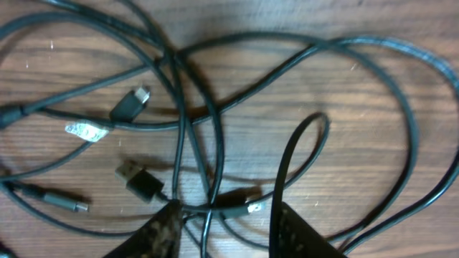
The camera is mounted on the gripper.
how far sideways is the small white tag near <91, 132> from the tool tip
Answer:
Close to 8.2 centimetres to the left.
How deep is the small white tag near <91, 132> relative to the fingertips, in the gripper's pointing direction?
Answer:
About 5.3 centimetres, forward only.
